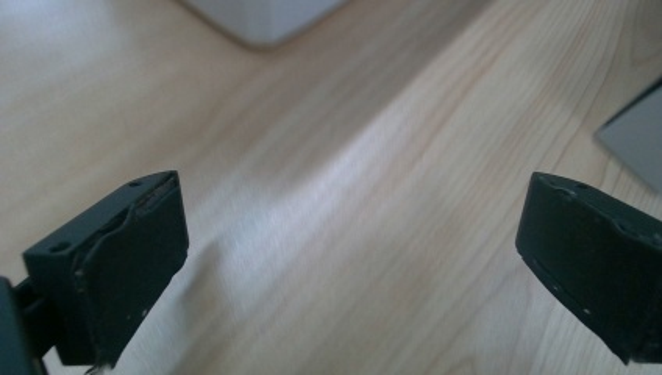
(1) Who's farther from the camera here, point column 459, row 52 or point column 352, row 119?
Options: point column 352, row 119 | point column 459, row 52
Solution: point column 459, row 52
(2) Who's farther from the camera here, point column 231, row 58 or point column 581, row 236?
Options: point column 581, row 236 | point column 231, row 58
Solution: point column 231, row 58
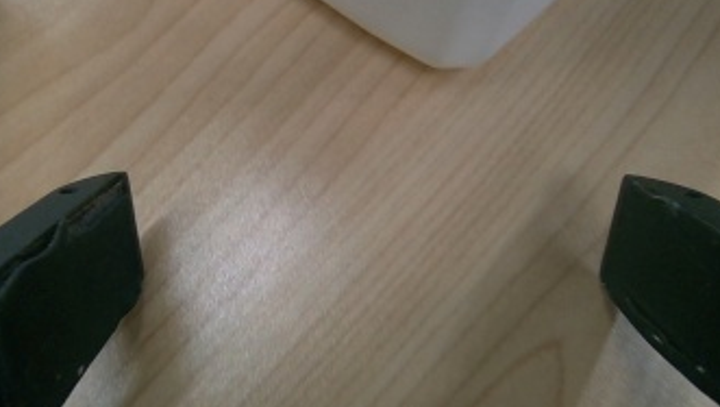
(3) Who's farther from the camera here, point column 72, row 188 or point column 621, row 349?
Options: point column 621, row 349 | point column 72, row 188
Solution: point column 621, row 349
(4) Who's farther from the camera here, point column 584, row 11 or point column 312, row 244?
Options: point column 312, row 244 | point column 584, row 11
Solution: point column 584, row 11
